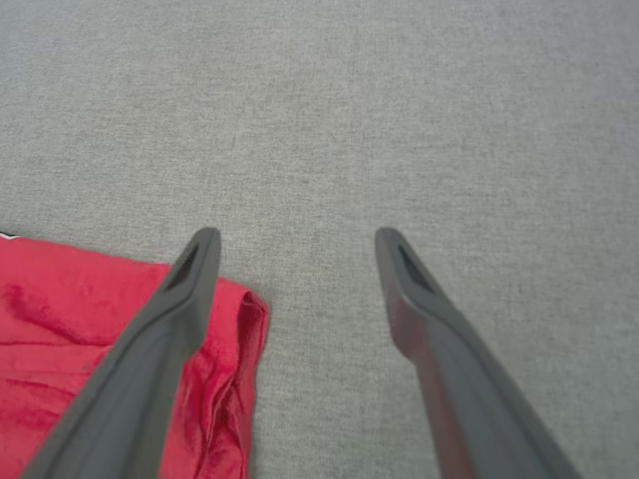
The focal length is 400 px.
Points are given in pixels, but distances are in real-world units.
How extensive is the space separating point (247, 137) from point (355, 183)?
0.234 feet

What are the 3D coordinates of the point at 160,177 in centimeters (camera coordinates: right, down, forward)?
(-9.4, -3.7, 22.2)

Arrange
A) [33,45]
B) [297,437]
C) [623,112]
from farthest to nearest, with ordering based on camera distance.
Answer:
1. [33,45]
2. [623,112]
3. [297,437]

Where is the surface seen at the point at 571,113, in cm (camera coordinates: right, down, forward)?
(13.8, -6.9, 21.7)

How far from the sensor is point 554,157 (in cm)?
20.8

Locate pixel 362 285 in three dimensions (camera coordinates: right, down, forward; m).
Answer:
(0.020, 0.022, 0.192)

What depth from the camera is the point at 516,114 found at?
21.9 centimetres

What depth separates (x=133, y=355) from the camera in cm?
6.8

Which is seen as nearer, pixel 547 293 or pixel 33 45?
pixel 547 293

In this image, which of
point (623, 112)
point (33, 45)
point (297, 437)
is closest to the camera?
point (297, 437)

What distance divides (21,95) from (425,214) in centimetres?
29.8

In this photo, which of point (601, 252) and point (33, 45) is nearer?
point (601, 252)

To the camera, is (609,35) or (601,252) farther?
(609,35)

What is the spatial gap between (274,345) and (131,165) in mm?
139

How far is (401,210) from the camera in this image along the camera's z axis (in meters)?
0.203

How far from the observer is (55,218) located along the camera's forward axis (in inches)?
8.66

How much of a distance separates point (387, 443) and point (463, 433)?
12.2cm

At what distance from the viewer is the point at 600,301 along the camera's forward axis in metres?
0.183

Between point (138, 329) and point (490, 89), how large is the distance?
0.750 feet

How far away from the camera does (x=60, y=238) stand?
215 mm

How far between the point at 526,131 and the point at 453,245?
0.261ft

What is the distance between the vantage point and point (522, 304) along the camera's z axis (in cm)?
18.5

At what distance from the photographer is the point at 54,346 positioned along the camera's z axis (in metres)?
0.187
